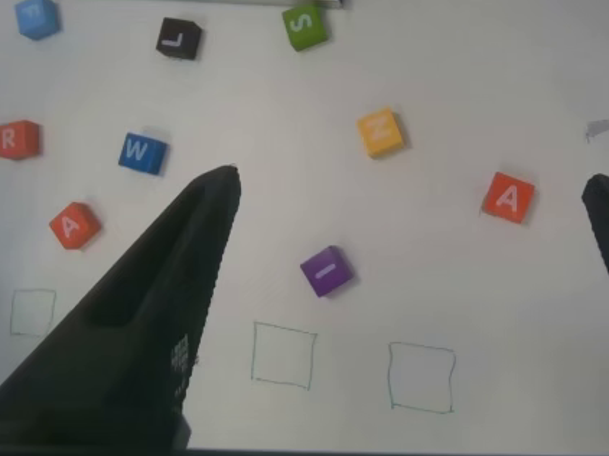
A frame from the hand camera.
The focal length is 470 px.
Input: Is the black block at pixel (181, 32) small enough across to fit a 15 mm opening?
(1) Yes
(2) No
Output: 2
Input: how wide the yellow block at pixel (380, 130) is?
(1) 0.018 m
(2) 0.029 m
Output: 2
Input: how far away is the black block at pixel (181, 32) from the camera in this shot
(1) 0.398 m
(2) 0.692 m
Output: 1
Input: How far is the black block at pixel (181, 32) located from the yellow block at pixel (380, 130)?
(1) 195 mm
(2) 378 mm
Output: 1
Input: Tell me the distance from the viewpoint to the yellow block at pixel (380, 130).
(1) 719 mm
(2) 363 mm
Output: 2
